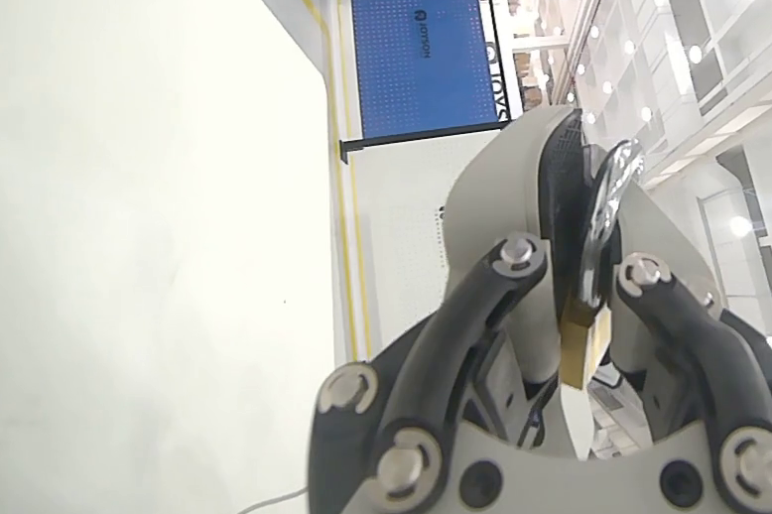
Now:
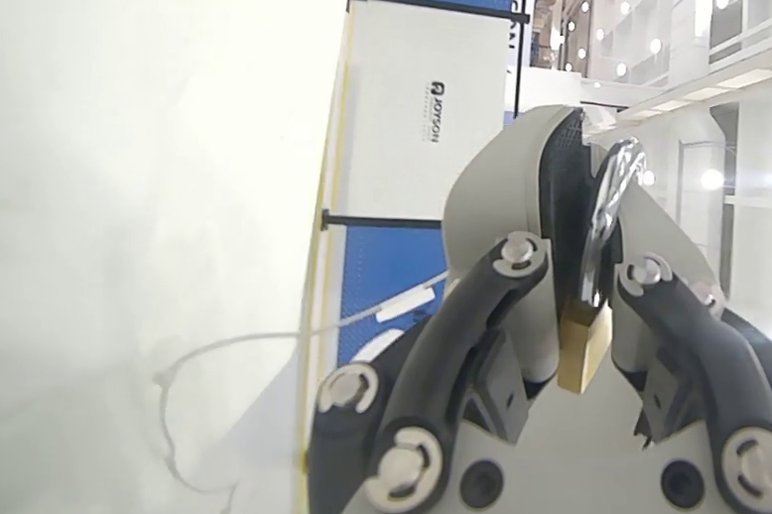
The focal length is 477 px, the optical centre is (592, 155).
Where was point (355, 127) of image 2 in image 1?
[376, 270]
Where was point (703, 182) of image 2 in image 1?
[732, 231]
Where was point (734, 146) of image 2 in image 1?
[752, 187]
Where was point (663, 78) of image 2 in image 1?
[662, 142]
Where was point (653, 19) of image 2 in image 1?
[636, 90]
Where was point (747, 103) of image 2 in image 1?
[750, 143]
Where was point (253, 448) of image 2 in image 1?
out of view
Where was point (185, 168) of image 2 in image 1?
[188, 347]
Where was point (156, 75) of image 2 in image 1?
[145, 266]
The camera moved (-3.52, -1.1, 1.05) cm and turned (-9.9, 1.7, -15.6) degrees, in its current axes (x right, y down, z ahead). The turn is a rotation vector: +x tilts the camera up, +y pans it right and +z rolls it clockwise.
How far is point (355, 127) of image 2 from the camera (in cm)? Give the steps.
In image 1: (376, 270)
Lens distortion: small
With the camera's turn undone = (376, 270) rotated by (9.9, -1.7, 15.6) degrees = (350, 124)
Parallax in x = 350 - 355 = -5 px, too small to triangulate
Estimated depth ~ 298.4 cm
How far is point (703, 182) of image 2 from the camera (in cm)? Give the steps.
In image 1: (732, 231)
Lens distortion: small
With the camera's turn undone = (732, 231) rotated by (9.9, -1.7, 15.6) degrees = (701, 181)
Parallax in x = 701 - 703 = -2 px, too small to triangulate
Estimated depth ~ 641.0 cm
